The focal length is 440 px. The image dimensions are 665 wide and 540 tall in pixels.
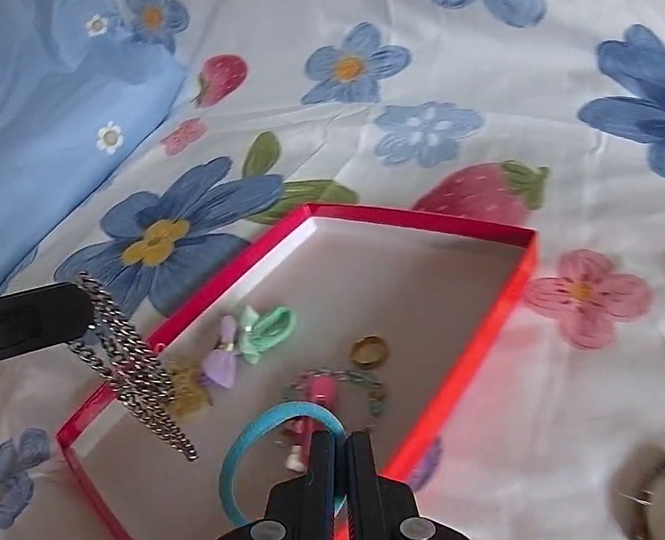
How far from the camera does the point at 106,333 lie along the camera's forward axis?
5.55 inches

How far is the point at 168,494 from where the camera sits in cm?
22.1

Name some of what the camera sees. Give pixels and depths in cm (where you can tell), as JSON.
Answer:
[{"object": "blue ring band", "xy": [246, 461]}, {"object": "silver chain", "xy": [130, 368]}, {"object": "red box", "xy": [498, 309], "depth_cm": 22.6}]

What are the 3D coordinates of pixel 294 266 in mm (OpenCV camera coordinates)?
(-31, -3, 364)

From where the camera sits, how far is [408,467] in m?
0.186

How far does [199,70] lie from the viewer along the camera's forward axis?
68.2cm

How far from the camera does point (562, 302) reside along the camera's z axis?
0.812 feet

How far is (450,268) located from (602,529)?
0.633ft

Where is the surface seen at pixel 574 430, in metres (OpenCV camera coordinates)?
(0.119, 0.075, 0.184)

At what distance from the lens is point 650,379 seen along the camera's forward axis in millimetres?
187

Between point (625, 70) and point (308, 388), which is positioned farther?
point (625, 70)

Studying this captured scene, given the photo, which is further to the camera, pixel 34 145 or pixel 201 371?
pixel 34 145

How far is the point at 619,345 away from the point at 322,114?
1.347 ft

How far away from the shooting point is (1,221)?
517mm

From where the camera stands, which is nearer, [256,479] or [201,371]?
[256,479]

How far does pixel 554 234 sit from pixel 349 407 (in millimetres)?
190

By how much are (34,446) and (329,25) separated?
1.887ft

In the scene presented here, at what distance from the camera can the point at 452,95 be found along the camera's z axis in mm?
461
